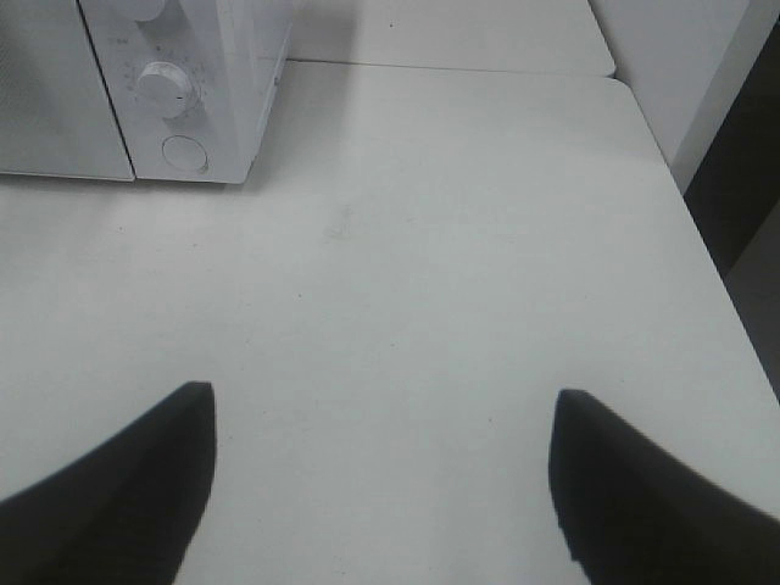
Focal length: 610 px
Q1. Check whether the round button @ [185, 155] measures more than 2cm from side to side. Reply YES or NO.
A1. YES

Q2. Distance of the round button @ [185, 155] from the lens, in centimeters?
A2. 50.4cm

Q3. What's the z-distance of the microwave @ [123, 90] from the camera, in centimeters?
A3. 46.3cm

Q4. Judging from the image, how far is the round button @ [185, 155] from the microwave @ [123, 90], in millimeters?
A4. 66mm

